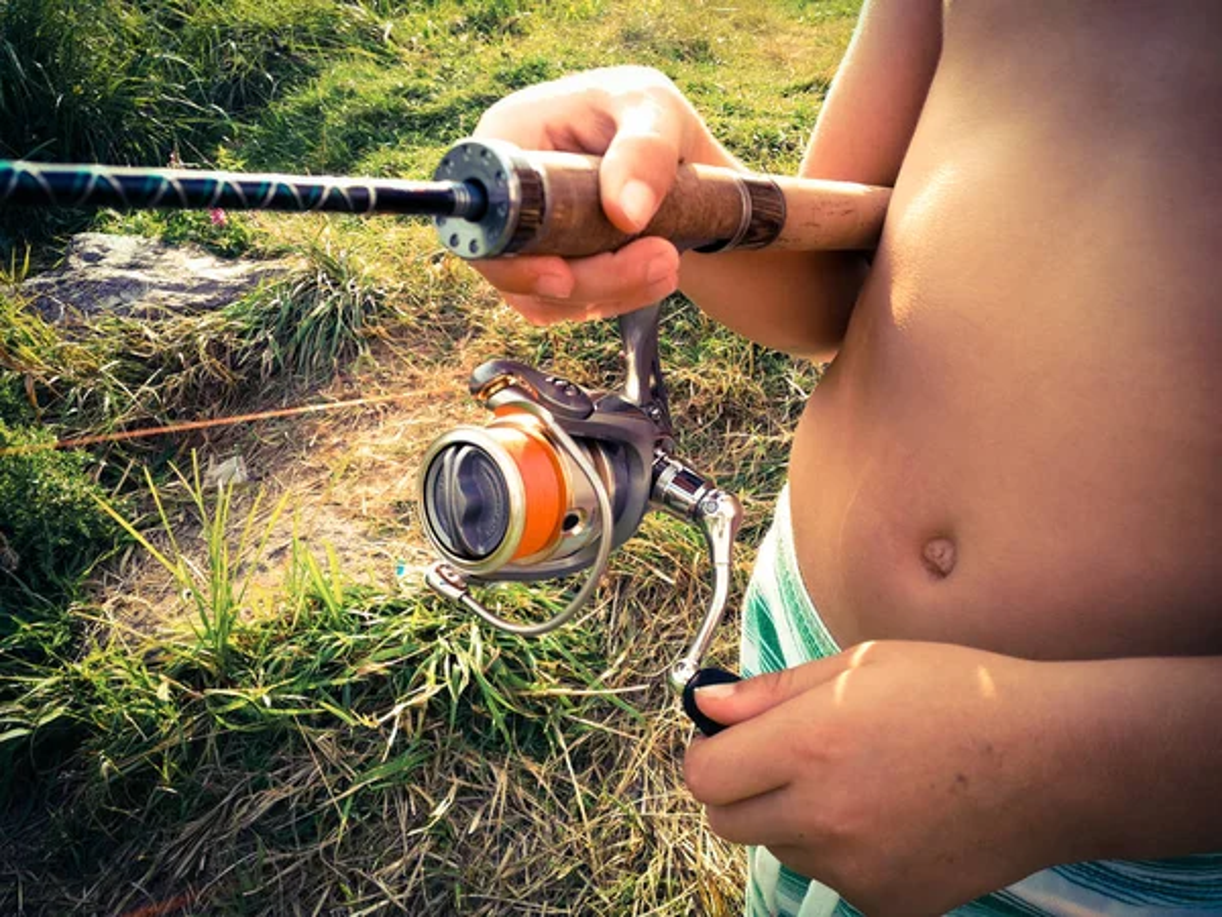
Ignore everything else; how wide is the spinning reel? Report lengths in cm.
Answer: 9.6
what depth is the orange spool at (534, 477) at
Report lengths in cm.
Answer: 38.2
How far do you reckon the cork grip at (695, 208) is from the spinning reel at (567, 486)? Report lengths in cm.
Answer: 9.0
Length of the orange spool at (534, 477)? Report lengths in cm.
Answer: 4.3
